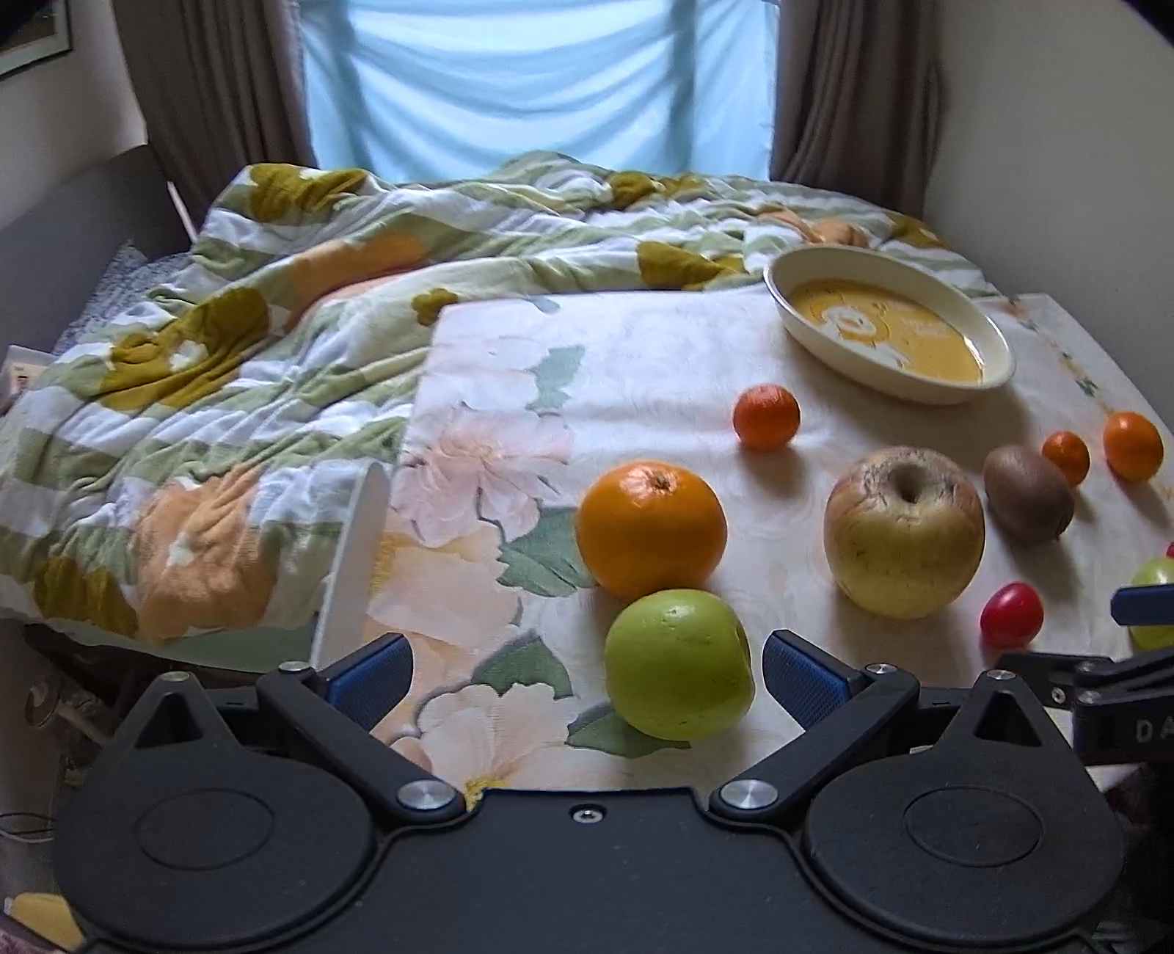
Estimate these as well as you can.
The tomato near <1012, 614> vs the green apple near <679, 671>: smaller in real life is the tomato.
The depth of the orange near <650, 525> relative to the cream bowl near <808, 263>, from the camera's perspective: closer.
To be horizontally centred in the photo, the tomato near <1012, 614> would need to move left.
direction to move the tomato near <1012, 614> to reach the green apple, left or right: left
the cream bowl near <808, 263> is the destination; in depth from the camera, the green apple goes farther
Left/right direction to push the tomato near <1012, 614> to the orange near <650, 525>: left.
In this shot, the vertical image direction of the tomato near <1012, 614> with respect to the cream bowl near <808, 263> is down.
